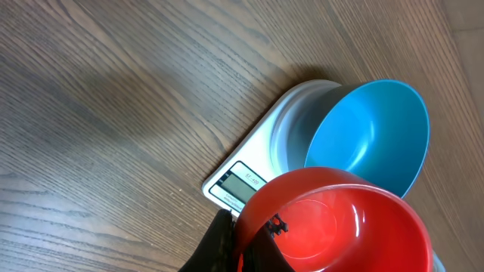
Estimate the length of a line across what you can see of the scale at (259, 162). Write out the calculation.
Actual size ≈ 20.8 cm
Edge pixels: (221, 206), (333, 81)
Size in the image = sqrt((333 - 221)^2 + (206 - 81)^2) = 168 px
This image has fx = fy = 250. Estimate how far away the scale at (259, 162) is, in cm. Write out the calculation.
Depth = focal length * actual size / size in the image = 250 * 20.8 / 168 = 31.0 cm
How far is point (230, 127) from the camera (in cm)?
29.9
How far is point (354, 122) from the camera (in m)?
0.311
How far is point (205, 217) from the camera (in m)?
0.323
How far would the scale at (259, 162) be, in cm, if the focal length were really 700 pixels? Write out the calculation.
Depth = focal length * actual size / size in the image = 700 * 20.8 / 168 = 86.7 cm
